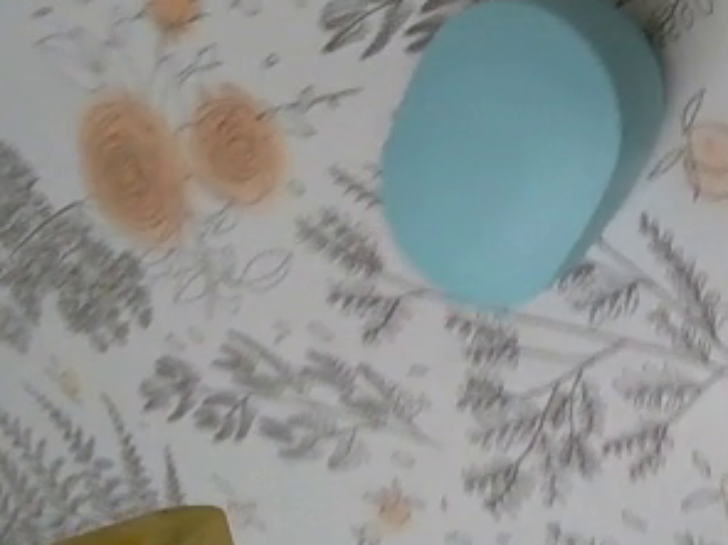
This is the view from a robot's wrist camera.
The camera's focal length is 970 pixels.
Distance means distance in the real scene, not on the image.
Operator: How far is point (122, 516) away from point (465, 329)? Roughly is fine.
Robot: 17 centimeters
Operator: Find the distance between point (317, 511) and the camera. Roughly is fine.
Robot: 27 centimeters
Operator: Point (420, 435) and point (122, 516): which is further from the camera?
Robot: point (122, 516)
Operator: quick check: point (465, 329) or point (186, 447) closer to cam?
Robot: point (465, 329)
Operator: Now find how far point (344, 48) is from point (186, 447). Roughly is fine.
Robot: 14 centimeters
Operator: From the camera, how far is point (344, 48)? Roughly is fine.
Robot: 20 centimeters
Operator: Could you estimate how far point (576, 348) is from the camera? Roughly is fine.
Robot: 20 centimeters
